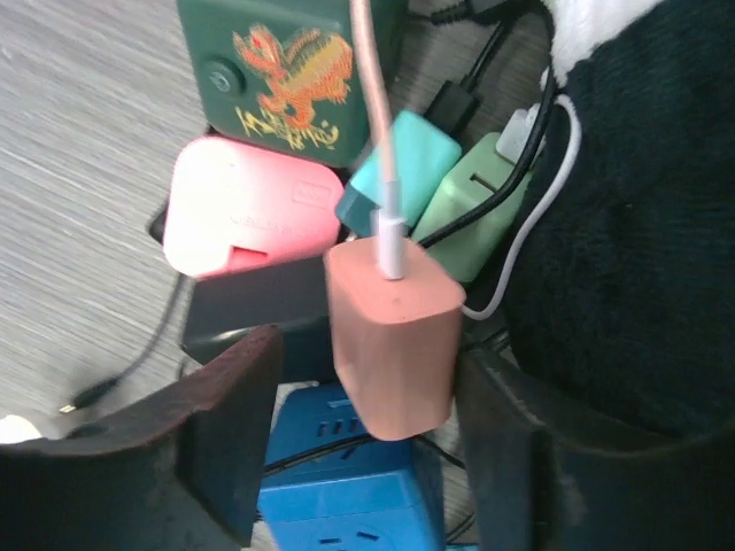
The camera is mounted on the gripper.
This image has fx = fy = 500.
Question: Suppose the fingertips of the gripper sit at the origin. Along the camera axes, x right, y down, z forward, where is the black adapter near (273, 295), in meters?
Answer: [-0.033, -0.013, 0.029]

Question: In meters, how far is the blue power strip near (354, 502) from the fingertips along x, y and z, given camera axes x right, y down, z forward? Positive values mean it lies in that axis's positive direction from the fingertips.
Answer: [-0.004, 0.056, 0.017]

